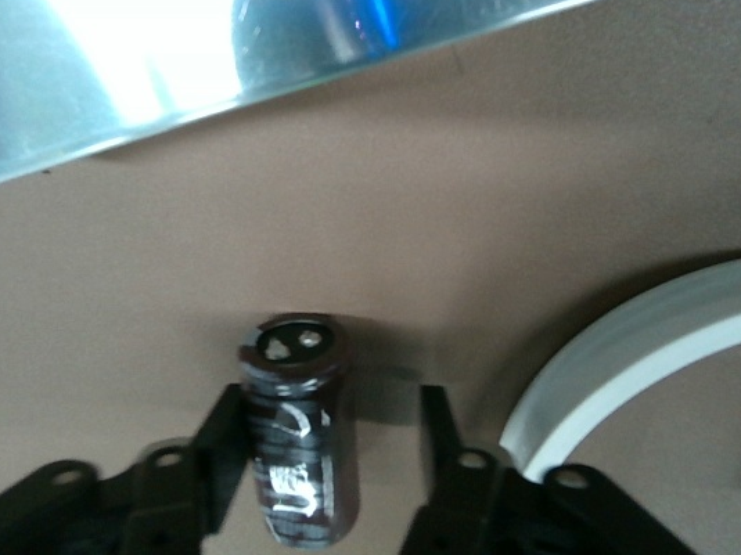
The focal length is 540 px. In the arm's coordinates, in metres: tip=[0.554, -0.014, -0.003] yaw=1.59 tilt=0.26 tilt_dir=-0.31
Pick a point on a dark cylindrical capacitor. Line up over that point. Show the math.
Dark cylindrical capacitor: at (298, 444)
Spot straight below the gripper: (333, 431)
Error right in the image ≈ -0.005 m
Error up in the image ≈ 0.017 m (as if seen from straight overhead; perspective puts the point's pixel below the landing spot)
Image right, in the arm's axes = (cos(yaw), sin(yaw)) = (cos(1.59), sin(1.59)) = (-0.019, 1.000)
Image up, in the arm's axes = (-sin(yaw), cos(yaw)) = (-1.000, -0.019)
Move = error right · image right + error up · image up = -0.005 · (-0.019, 1.000) + 0.017 · (-1.000, -0.019) = (-0.017, -0.005) m
Target = tip + move = (0.554, -0.014) + (-0.017, -0.005) = (0.537, -0.019) m
Length of the move = √((-0.017)² + (-0.005)²) = 0.018 m
Lined up before moving (within 0.02 m)? 0.018 < 0.02, so yes
